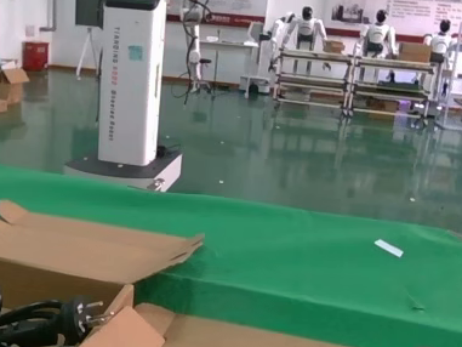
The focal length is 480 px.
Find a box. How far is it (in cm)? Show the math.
Pixel: (411, 52)
Opposite edges: (399, 51), (431, 54)
Apparent size = √((431 − 399)² + (54 − 51)²) = 32 px
True size ≈ 36.9 cm
Depth = focal length × true size / apparent size = 480 × 36.9 / 32 = 553.5 cm
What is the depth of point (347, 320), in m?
0.476
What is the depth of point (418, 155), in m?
4.368
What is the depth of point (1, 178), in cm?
81.9
